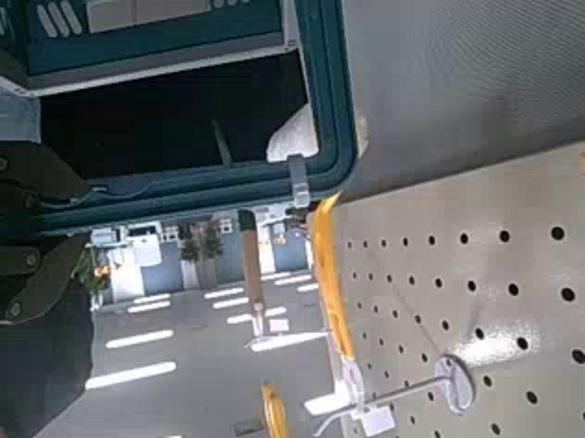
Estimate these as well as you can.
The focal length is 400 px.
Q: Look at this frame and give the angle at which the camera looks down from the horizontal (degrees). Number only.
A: 19
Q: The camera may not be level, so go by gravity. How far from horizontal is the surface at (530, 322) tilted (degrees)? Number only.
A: 2
